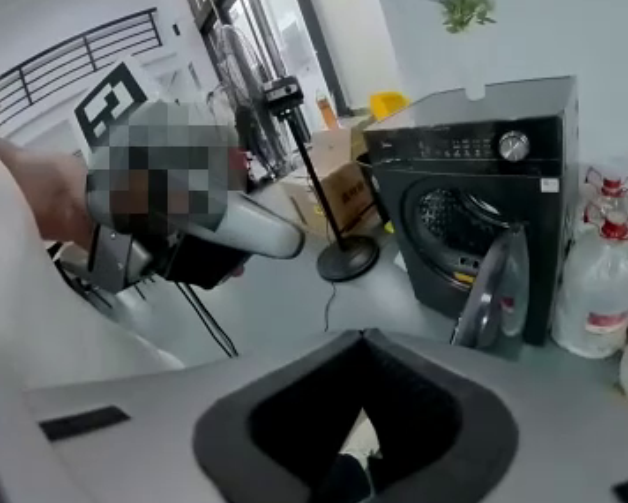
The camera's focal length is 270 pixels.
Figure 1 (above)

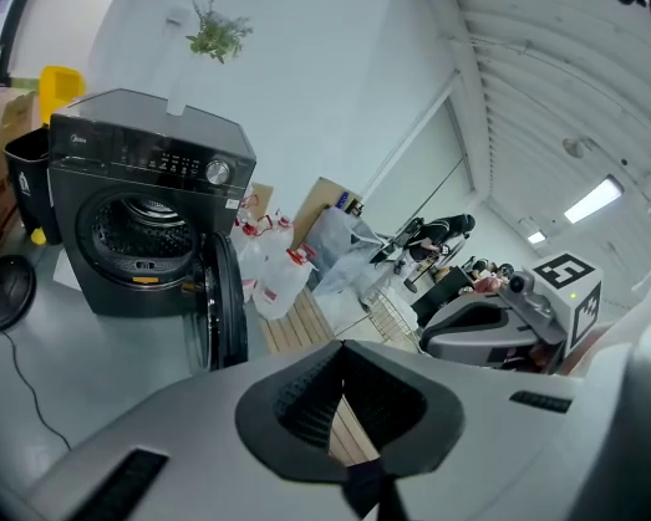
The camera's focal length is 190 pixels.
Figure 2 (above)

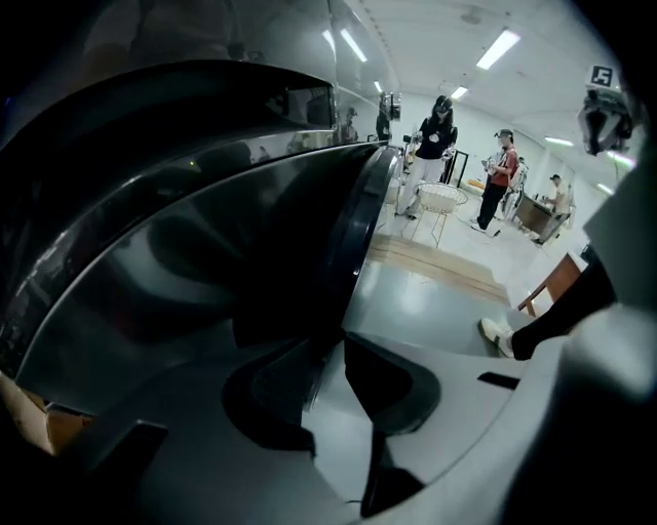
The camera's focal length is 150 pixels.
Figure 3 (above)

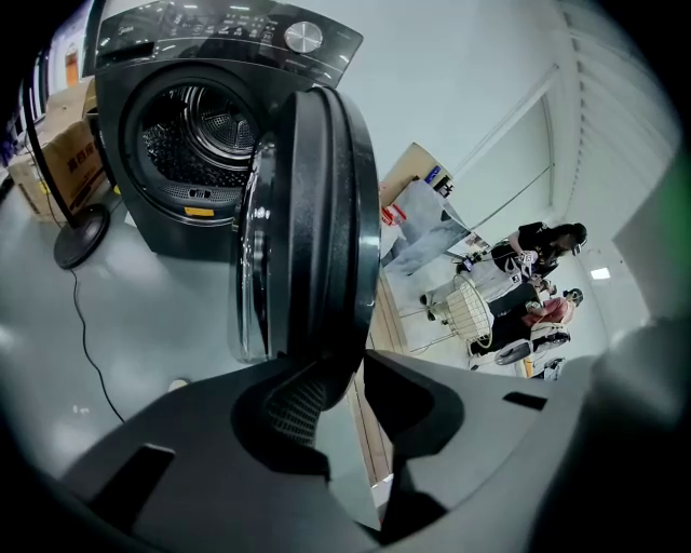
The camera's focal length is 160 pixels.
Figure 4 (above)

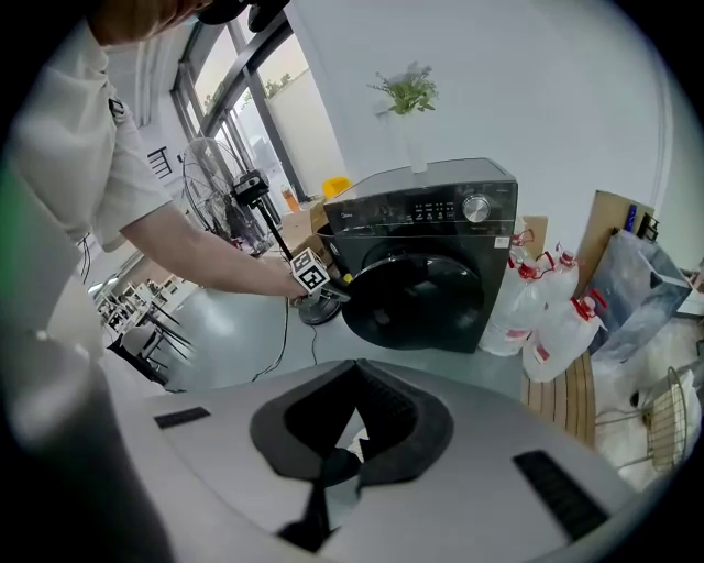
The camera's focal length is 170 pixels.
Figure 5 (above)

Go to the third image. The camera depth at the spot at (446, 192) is 115 cm.
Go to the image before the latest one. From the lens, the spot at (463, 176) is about 144 cm away.
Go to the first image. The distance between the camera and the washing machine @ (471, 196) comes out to 61 cm.
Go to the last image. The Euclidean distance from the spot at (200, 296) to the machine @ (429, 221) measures 427 cm.
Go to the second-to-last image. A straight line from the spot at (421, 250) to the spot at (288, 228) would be 146 cm long.
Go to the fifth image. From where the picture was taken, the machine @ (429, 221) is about 40 cm away.
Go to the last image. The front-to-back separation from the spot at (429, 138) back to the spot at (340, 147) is 31 cm.
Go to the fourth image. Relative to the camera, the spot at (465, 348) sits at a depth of 170 cm.
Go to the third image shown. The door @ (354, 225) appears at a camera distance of 9 cm.
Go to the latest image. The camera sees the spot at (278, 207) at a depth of 219 cm.
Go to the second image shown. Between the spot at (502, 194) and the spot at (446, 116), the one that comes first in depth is the spot at (446, 116).
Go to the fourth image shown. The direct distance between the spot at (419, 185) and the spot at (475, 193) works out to 130 cm.
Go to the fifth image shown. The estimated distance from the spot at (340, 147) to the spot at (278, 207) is 156 cm.
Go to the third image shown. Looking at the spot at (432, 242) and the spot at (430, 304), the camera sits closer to the spot at (430, 304).
